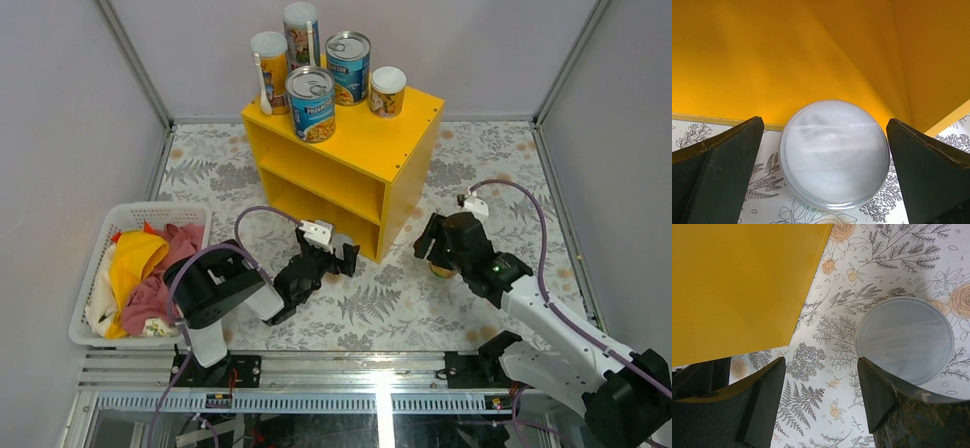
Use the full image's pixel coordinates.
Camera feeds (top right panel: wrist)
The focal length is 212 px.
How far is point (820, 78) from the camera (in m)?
0.224
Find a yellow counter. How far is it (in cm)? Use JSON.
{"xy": [788, 46], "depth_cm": 24.4}
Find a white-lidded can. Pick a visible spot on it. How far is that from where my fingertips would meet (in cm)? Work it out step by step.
Where the fingertips would meet: pixel (822, 124), depth ≈ 14.9 cm
White-lidded can: pixel (834, 151), depth ≈ 12.5 cm
Forward = object depth - fingertip depth = 12.5 - 14.9 = -2.4 cm
Right of the fingertips ≈ 0.8 cm
Down from the fingertips ≈ 1.4 cm
Straight-line distance = √(forward² + right² + down²) = √((-2.4)² + 0.8² + 1.4²) = 2.9 cm
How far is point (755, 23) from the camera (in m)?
0.258
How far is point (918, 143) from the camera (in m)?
0.102
